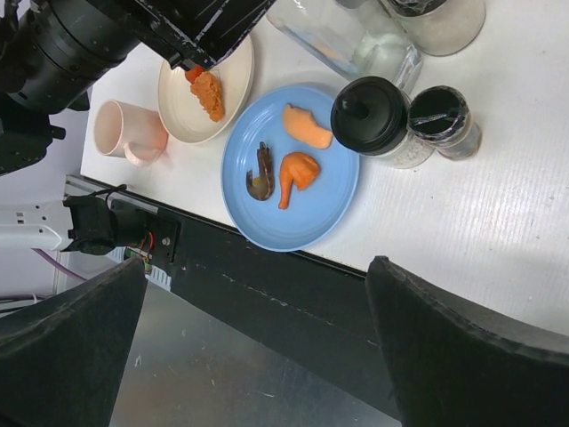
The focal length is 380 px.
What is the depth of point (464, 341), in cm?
7.9
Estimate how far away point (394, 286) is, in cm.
12.0
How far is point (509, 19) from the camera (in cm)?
34.3
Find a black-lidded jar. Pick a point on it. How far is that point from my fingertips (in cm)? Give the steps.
Where the fingertips would meet: pixel (256, 263), depth ≈ 14.9 cm
Black-lidded jar: pixel (370, 108), depth ≈ 30.8 cm
Forward = object depth - fingertip depth = 30.8 - 14.9 = 15.9 cm
Right of the fingertips ≈ 9.0 cm
Down from the fingertips ≈ -10.5 cm
Total distance = sqrt(forward^2 + right^2 + down^2) = sqrt(15.9^2 + 9.0^2 + (-10.5)^2) = 21.1 cm
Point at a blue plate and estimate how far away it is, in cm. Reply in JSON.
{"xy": [283, 230], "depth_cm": 48.4}
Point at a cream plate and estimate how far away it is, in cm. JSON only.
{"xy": [187, 122], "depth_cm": 60.3}
